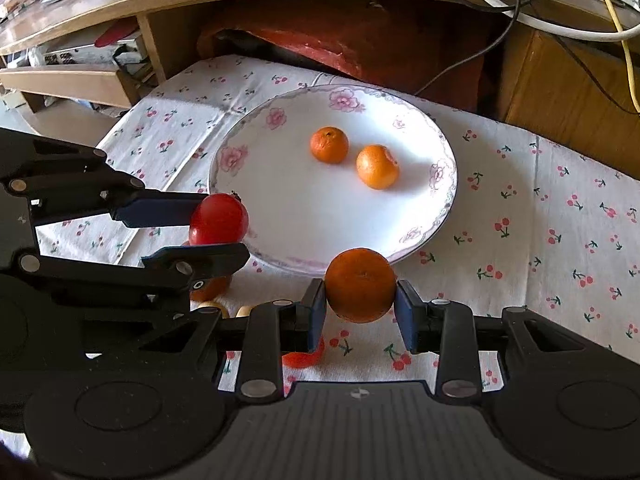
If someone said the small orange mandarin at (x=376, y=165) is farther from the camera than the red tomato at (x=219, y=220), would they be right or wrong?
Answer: right
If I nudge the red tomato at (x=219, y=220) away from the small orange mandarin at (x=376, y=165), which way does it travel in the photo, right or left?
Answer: left
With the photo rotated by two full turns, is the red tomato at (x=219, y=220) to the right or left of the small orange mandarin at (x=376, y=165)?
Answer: left
